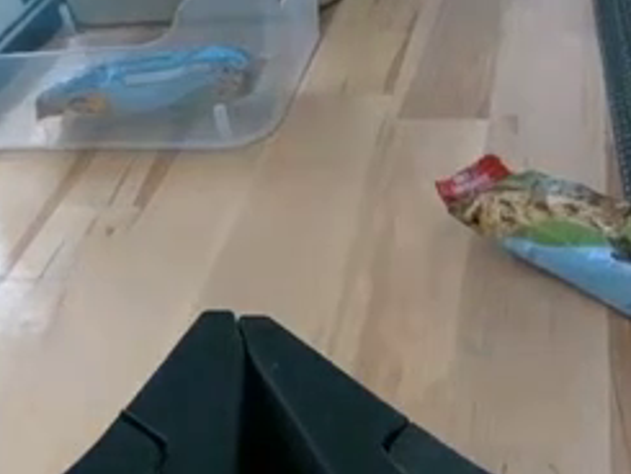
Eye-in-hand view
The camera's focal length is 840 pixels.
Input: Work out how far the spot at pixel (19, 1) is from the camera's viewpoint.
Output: 48.2 cm.
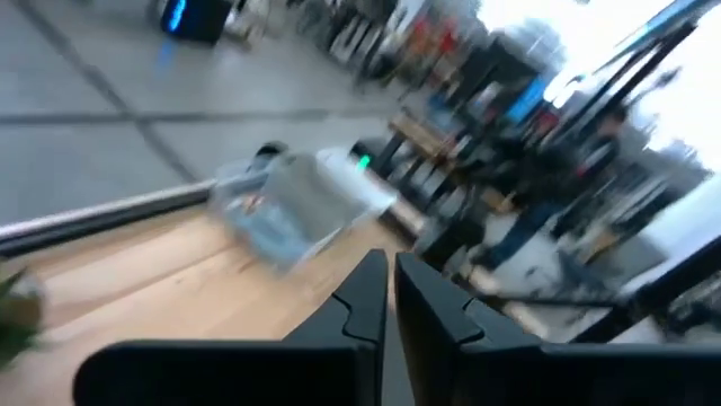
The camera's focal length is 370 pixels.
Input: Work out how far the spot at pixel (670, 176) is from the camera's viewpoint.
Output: 276.6 cm.
